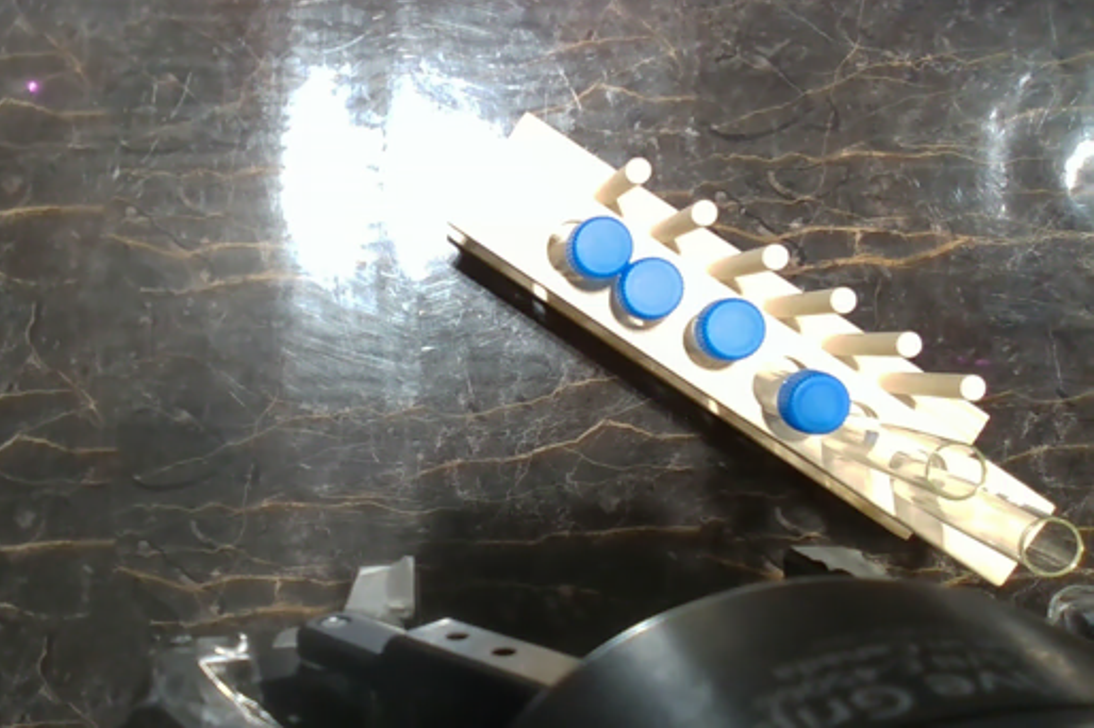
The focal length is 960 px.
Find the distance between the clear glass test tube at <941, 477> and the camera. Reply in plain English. The camera is 10.7 inches from the clear glass test tube at <941, 477>.
